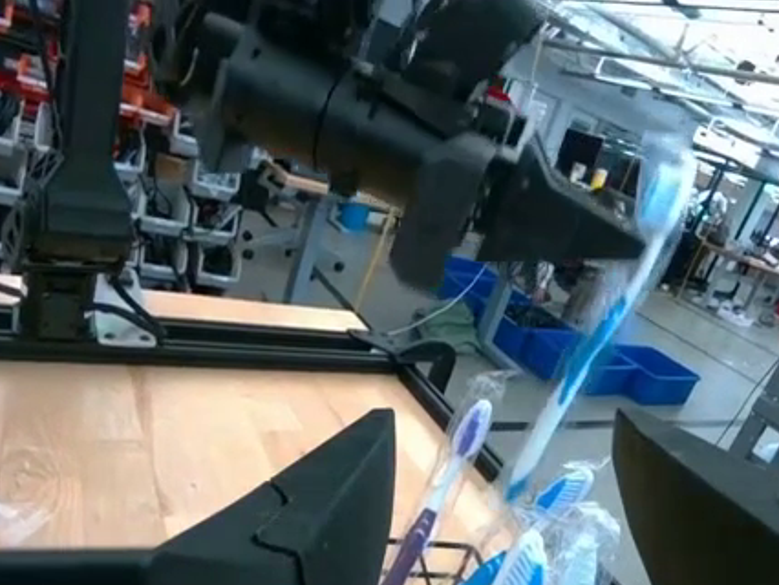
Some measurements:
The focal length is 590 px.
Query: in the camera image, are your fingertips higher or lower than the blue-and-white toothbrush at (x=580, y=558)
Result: higher
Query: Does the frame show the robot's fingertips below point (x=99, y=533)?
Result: no
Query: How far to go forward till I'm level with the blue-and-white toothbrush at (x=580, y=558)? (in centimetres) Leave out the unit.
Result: 8.1
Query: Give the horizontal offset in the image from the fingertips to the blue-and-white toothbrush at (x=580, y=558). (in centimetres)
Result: 4.0 right
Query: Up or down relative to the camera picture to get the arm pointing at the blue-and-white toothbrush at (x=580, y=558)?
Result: down
